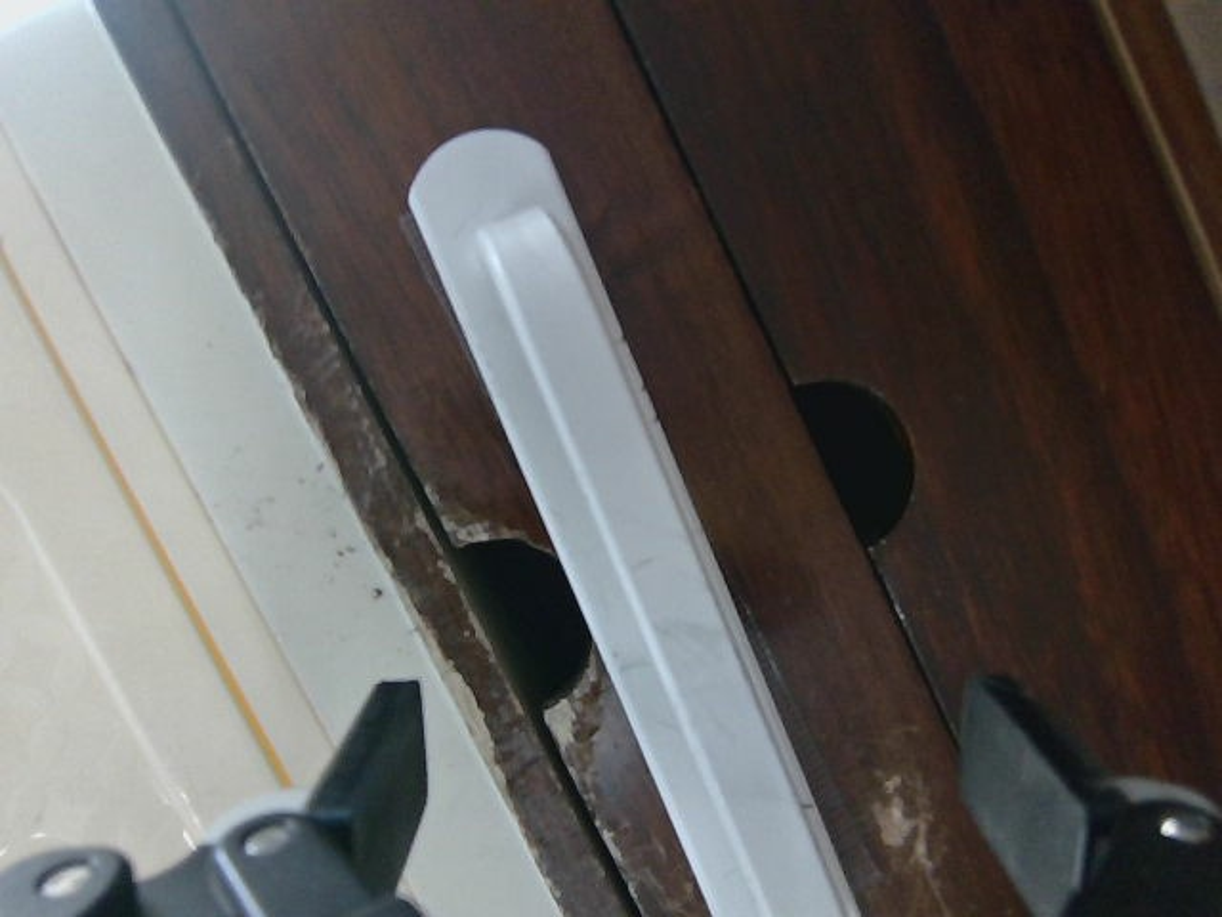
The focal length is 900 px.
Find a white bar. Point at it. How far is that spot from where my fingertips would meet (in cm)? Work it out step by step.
Where the fingertips would meet: pixel (690, 672), depth: about 15.9 cm
White bar: pixel (489, 205), depth: about 17.4 cm
Forward = object depth - fingertip depth = 17.4 - 15.9 = 1.5 cm
Right of the fingertips: about -3.8 cm
Down from the fingertips: about -8.7 cm
Straight-line distance = sqrt(forward^2 + right^2 + down^2) = sqrt(1.5^2 + (-3.8)^2 + (-8.7)^2) = 9.6 cm
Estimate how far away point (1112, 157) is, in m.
0.197
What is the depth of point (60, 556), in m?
0.183
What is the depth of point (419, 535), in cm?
18.3
